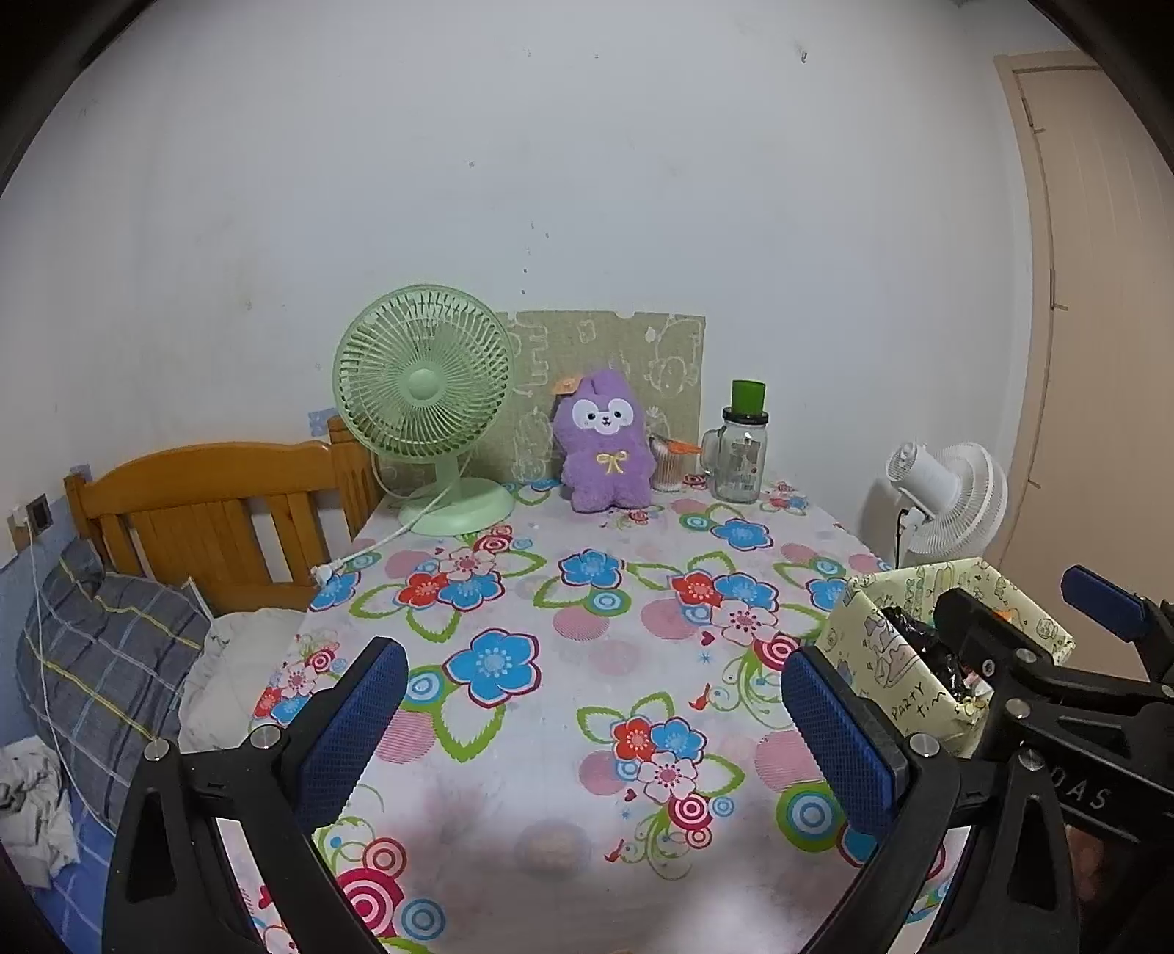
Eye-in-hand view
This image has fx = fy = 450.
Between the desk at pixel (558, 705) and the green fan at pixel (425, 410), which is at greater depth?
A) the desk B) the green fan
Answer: B
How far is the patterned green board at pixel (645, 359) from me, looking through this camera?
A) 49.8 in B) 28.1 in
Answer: B
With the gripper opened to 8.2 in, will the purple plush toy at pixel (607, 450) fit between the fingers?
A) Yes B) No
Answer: A
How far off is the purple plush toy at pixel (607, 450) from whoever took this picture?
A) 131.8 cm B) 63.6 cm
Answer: B
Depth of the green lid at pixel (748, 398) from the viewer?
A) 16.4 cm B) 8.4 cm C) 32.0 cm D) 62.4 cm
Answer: D
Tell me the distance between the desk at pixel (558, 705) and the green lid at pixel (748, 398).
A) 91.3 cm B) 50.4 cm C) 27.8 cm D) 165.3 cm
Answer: B
